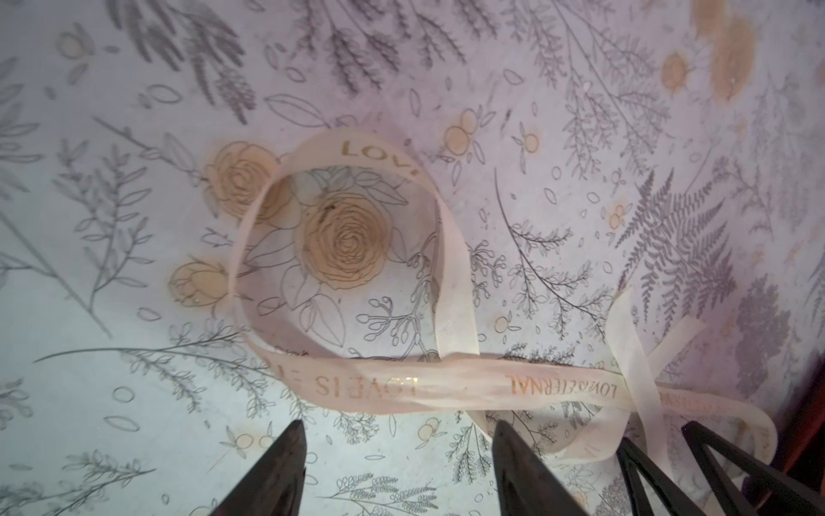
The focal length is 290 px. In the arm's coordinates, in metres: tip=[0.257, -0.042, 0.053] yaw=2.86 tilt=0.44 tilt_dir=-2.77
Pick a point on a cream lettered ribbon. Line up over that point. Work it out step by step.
Cream lettered ribbon: pixel (474, 384)
Spot straight below the gripper: (366, 369)
Offset right in the image ~ 0.060 m
Offset up in the image ~ -0.021 m
Image right, in the arm's axes = (cos(yaw), sin(yaw)) = (cos(2.86), sin(2.86)) = (-0.961, 0.278)
Image up, in the arm's axes = (-sin(yaw), cos(yaw)) = (-0.278, -0.961)
Move = offset right * image right + offset up * image up = 0.060 * (-0.961, 0.278) + (-0.021) * (-0.278, -0.961) = (-0.052, 0.037) m
New position = tip + move = (0.257, -0.042) + (-0.052, 0.037) = (0.205, -0.005) m
Length of the move = sqrt((-0.052)**2 + 0.037**2) = 0.064 m
Already lined up (within 0.02 m)? 0.064 >= 0.02, so no
